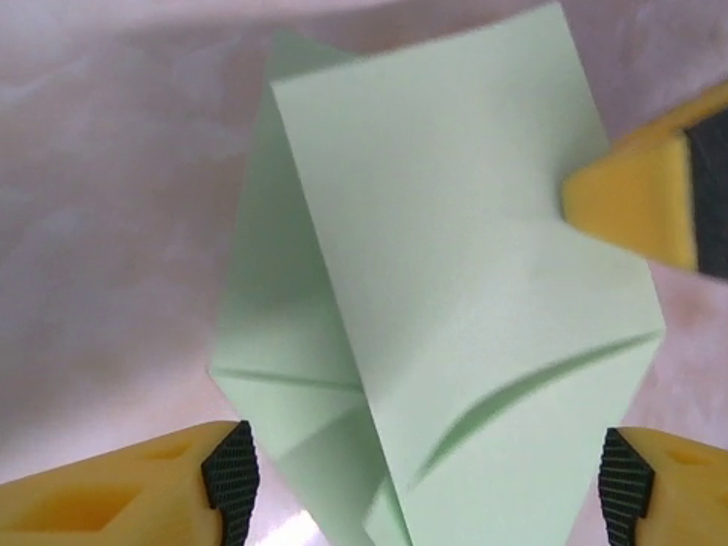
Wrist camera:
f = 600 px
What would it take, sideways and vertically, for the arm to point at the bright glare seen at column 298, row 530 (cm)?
left by 3.5cm, down by 6.9cm
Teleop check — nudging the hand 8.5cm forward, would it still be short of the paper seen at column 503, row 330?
no
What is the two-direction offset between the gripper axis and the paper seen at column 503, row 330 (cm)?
right by 2.0cm, down by 2.2cm
